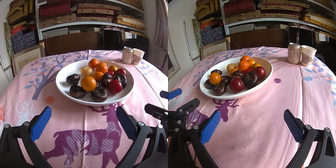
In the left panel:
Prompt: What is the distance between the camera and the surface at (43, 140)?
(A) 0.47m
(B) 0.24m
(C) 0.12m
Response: C

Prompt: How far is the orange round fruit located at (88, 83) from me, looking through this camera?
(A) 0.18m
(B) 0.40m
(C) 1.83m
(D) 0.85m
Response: A

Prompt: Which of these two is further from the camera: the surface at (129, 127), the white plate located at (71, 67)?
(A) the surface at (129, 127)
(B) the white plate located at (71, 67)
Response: B

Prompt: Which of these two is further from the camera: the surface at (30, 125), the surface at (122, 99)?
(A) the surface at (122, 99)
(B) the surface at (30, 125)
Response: A

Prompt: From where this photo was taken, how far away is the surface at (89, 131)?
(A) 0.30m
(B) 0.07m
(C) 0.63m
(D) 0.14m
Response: D

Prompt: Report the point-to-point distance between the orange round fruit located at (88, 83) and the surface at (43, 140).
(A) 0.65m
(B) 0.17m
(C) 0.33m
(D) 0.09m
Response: B

